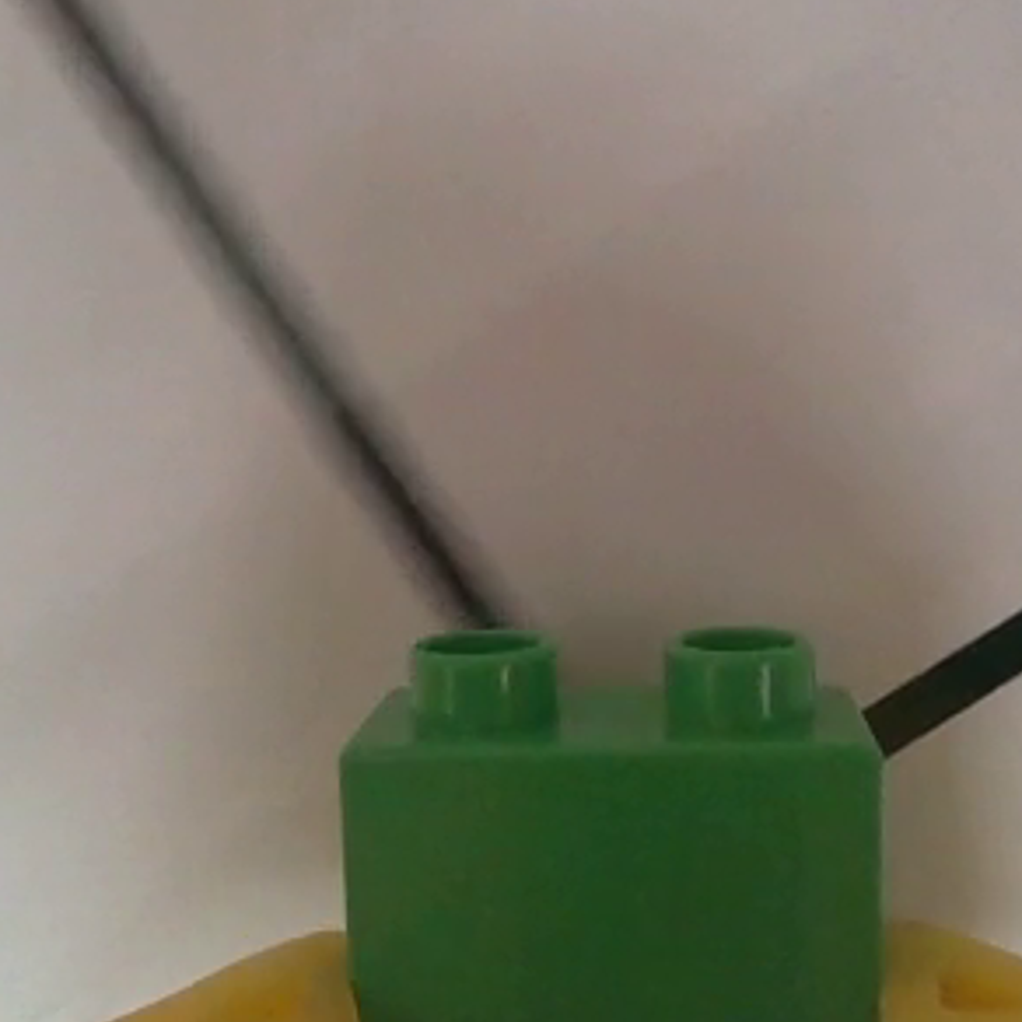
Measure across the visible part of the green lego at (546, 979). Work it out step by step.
Physical size: about 3.0 cm
Opposite edges: (355, 979), (880, 979)
Size in the image = 880 - 355 = 525 px
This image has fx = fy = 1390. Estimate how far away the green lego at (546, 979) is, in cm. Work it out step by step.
Distance from the camera = focal length * physical size / size in the image = 1390 * 3.0 / 525 = 7.9 cm
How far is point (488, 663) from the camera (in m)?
0.08
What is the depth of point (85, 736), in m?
0.11
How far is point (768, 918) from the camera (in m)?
0.08
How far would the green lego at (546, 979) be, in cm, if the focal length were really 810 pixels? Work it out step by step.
Distance from the camera = focal length * physical size / size in the image = 810 * 3.0 / 525 = 4.6 cm
